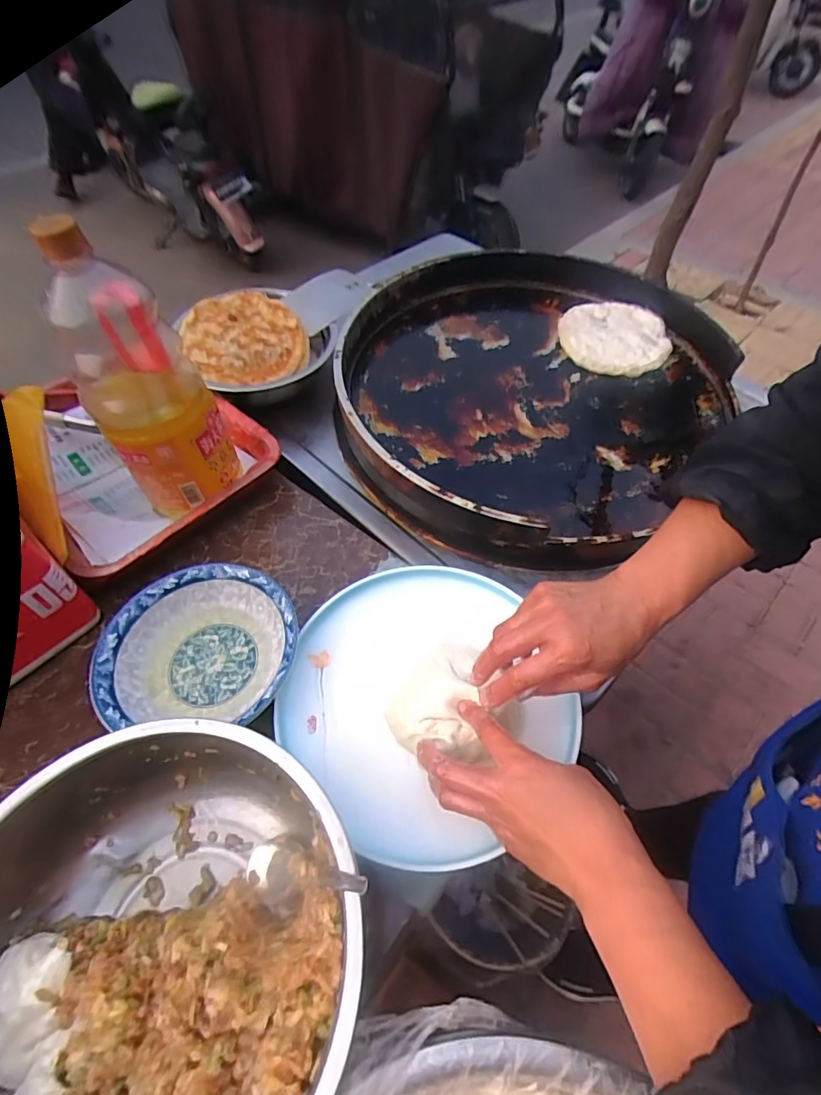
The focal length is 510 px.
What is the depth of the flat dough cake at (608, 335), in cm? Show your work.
Endpoints: (557, 335), (672, 343)
Physical span: about 17.4 cm
Span in pixels = sqrt((672 - 557)^2 + (343 - 335)^2) = 115 px
Depth = focal length * physical span / span in pixels = 510 * 17.4 / 115 = 77.2 cm
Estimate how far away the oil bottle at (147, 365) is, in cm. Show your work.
Endpoints: (40, 217), (207, 503)
Physical span: about 32.9 cm
Span in pixels = sqrt((207 - 40)^2 + (503 - 217)^2) = 331 px
Depth = focal length * physical span / span in pixels = 510 * 32.9 / 331 = 50.7 cm
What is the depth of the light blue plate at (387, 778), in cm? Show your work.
Endpoints: (274, 720), (581, 720)
Physical span: about 27.4 cm
Span in pixels = 581 - 274 = 307 px
Depth = focal length * physical span / span in pixels = 510 * 27.4 / 307 = 45.5 cm
